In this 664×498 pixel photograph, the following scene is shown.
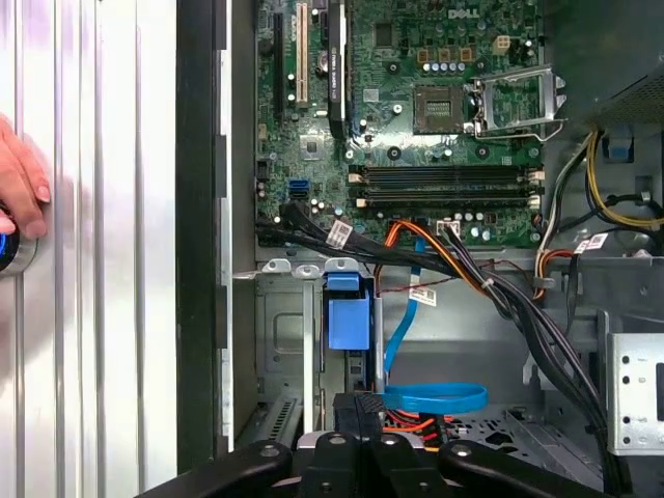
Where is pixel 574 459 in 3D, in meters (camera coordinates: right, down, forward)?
(0.168, 0.140, 0.280)

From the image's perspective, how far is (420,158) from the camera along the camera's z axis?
1.165ft

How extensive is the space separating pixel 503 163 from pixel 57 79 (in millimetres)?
426

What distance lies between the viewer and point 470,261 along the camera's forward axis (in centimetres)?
29.9

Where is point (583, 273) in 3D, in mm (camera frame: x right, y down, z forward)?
(180, 13, 289)

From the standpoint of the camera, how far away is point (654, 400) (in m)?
0.20

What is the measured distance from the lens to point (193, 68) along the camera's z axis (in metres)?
0.20

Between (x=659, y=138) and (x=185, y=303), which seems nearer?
(x=185, y=303)

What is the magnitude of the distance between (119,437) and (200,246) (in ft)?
0.94

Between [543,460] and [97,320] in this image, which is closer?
[543,460]

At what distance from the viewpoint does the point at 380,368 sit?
0.738ft

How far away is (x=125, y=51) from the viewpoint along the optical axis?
1.286 feet

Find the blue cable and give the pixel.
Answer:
[436, 396]

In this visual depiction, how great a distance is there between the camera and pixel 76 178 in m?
0.39

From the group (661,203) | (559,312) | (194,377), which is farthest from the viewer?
(661,203)

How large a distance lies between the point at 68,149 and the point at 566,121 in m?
0.45

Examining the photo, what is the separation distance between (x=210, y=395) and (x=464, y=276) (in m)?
0.19

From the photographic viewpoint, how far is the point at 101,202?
390 mm
